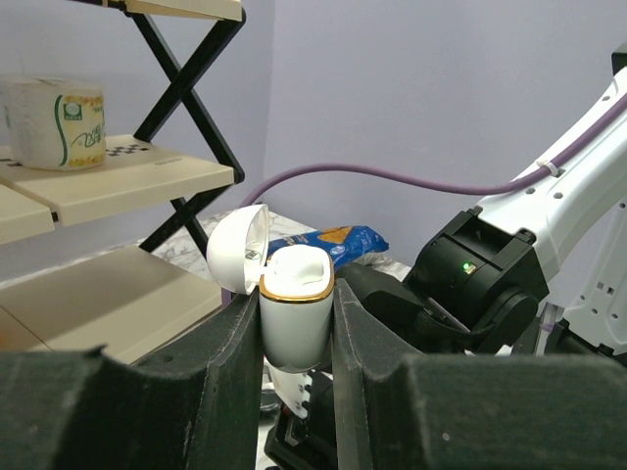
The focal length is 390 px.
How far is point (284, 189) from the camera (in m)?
1.048
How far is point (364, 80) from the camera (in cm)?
82.8
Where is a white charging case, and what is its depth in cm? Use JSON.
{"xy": [297, 279], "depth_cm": 11.0}
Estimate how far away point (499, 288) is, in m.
0.247
